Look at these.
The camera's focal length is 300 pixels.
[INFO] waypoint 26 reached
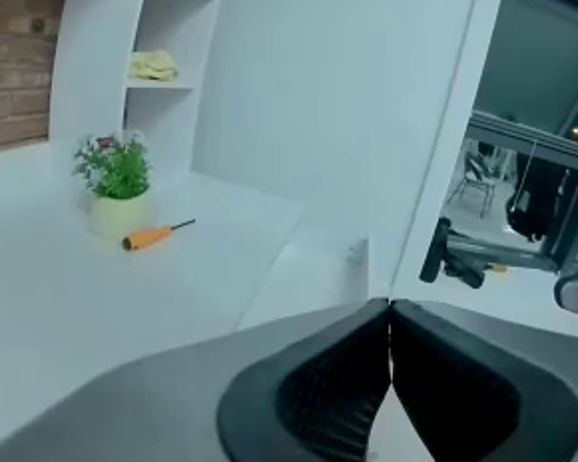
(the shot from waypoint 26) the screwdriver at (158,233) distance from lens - 56.6 centimeters
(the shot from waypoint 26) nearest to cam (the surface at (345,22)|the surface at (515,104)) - the surface at (345,22)
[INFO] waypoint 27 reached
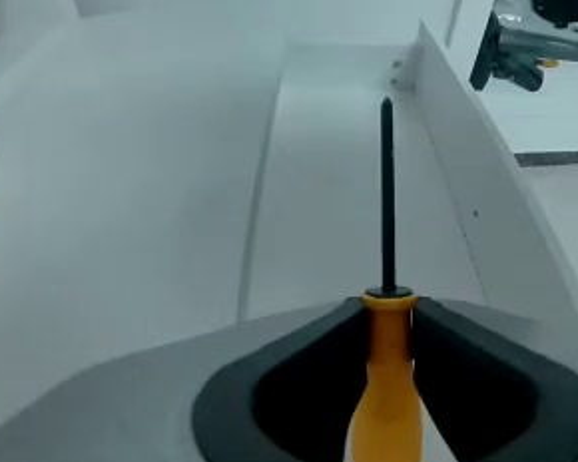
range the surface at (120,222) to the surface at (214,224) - 5.8 centimeters
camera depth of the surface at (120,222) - 17.9 centimeters
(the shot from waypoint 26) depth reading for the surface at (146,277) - 47.7 centimeters
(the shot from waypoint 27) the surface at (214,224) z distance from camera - 17.2 centimeters
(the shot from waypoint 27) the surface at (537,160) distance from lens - 92.6 centimeters
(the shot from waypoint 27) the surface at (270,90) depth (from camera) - 23.3 centimeters
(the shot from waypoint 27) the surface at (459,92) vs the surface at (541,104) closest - the surface at (459,92)
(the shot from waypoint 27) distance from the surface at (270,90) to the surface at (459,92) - 19.6 centimeters
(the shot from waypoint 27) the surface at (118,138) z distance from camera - 21.9 centimeters
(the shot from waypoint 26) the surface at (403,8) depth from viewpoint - 77.6 centimeters
